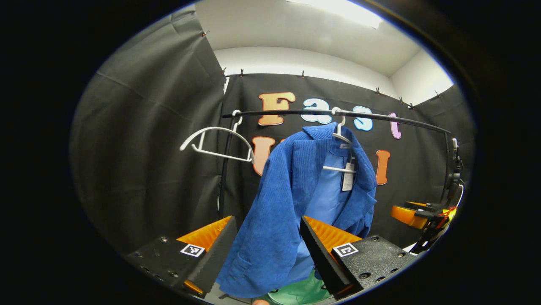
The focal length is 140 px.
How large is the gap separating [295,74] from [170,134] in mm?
1131

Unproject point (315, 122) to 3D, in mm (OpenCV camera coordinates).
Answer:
(329, -257, 906)

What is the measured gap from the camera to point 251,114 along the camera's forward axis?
0.443 m

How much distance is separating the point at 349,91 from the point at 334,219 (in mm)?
1171

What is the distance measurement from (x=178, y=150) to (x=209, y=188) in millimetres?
418

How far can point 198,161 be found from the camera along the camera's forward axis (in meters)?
0.766

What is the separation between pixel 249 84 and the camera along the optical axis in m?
1.036

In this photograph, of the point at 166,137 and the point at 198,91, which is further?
the point at 198,91

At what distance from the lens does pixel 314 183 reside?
26.1cm

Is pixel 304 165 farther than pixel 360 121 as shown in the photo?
No

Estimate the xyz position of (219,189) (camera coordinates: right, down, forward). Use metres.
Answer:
(-0.375, 0.301, 0.925)

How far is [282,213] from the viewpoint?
214 mm

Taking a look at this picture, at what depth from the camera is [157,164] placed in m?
0.402

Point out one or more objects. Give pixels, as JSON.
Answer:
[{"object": "plain white ceiling", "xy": [304, 34]}]

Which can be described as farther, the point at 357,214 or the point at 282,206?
the point at 357,214

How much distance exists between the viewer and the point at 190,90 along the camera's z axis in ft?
1.837

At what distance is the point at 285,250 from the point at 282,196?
0.119 meters

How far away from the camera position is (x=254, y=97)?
3.293 ft
